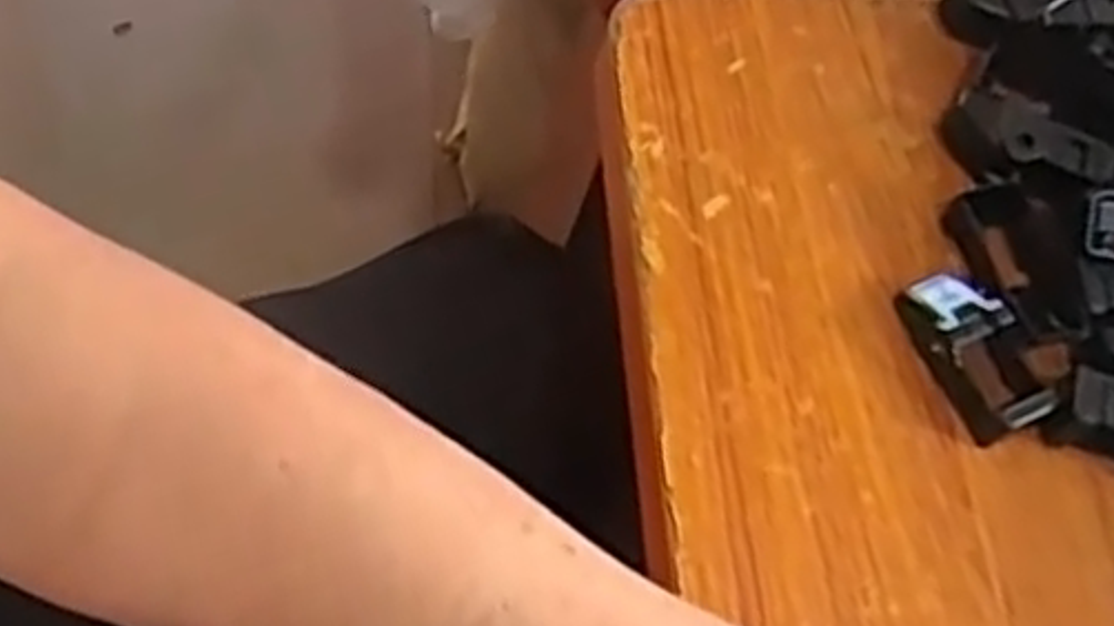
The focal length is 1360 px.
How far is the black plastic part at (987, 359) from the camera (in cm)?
39.0
